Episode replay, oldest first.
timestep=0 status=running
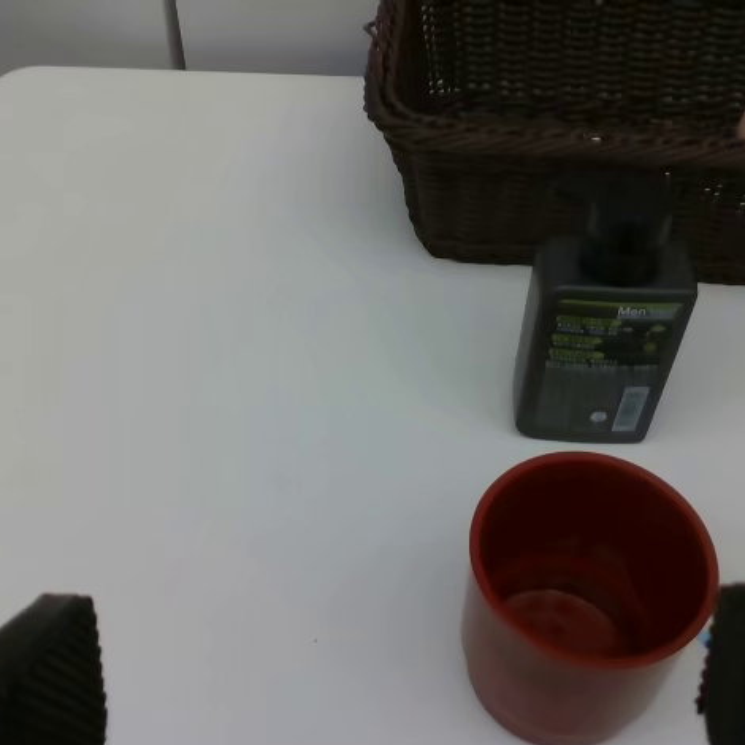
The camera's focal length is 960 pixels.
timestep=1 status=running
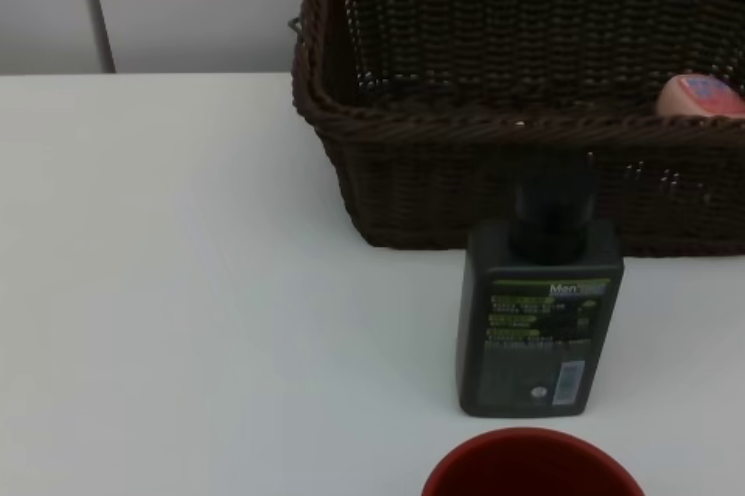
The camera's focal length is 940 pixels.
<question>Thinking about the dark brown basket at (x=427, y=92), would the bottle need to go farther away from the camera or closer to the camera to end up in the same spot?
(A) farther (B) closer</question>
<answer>A</answer>
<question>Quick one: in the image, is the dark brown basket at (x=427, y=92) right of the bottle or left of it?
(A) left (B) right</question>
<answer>A</answer>
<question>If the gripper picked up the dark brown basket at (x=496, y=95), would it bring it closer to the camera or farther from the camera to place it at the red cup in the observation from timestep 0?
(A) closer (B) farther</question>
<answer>A</answer>
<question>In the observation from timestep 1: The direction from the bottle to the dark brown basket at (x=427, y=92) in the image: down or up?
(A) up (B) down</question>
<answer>A</answer>
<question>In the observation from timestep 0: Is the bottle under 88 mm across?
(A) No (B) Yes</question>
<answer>B</answer>
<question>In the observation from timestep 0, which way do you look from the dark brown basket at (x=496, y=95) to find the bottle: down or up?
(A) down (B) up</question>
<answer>A</answer>
